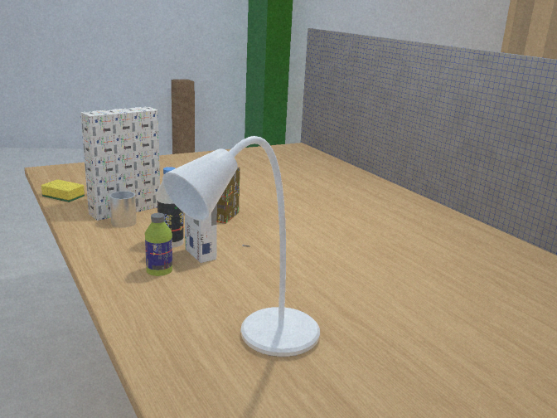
Could you estimate how far the box located at 121,157 is from the camera? No need to be exact. Tell me briefly.
Roughly 1.5 m.
Could you estimate how far the surface at 181,218 is from the camera? No need to be exact. Tell me briefly.
Roughly 1.4 m.
Could you estimate how far the mug located at 123,209 is from the camera? No need to be exact. Tell me briefly.
Roughly 1.5 m.
Could you estimate how far the bottle located at 158,246 is from the camera? No need to be exact. Tell me briefly.
Roughly 1.2 m.
Could you estimate how far the surface at 119,173 is from the camera? No need to be exact. Tell me briefly.
Roughly 1.5 m.
Could you estimate how far the sponge located at 63,191 is from the camera? No need to be exact. Tell me briefly.
Roughly 1.6 m.
At what distance from the camera does the surface at 282,289 appear? No need to be exact. Tell me briefly.
Looks like 1.0 m.
What's the as-the-crow-flies distance from the mug located at 123,209 to the sponge located at 63,191? No need to be exact. Tell me briefly.
Around 0.3 m.
